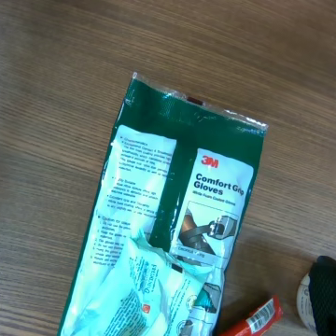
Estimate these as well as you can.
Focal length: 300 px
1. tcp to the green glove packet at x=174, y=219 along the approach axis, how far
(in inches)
Approx. 5.5 inches.
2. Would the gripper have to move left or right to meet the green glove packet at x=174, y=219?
Right.
